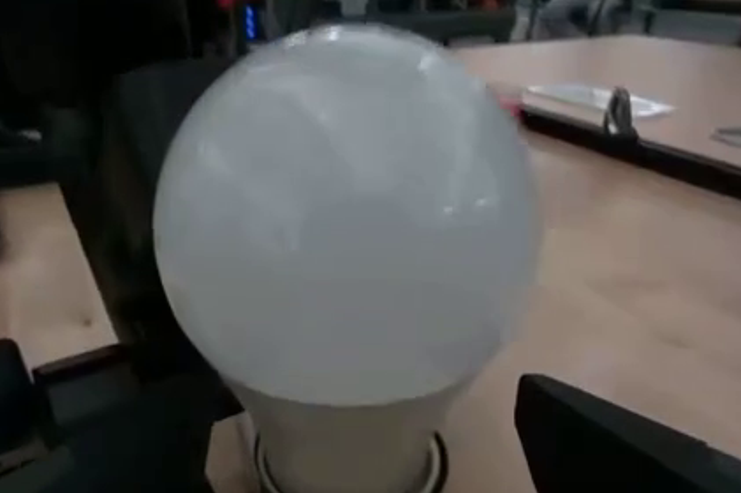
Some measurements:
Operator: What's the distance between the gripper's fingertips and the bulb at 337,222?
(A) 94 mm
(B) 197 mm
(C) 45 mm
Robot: C
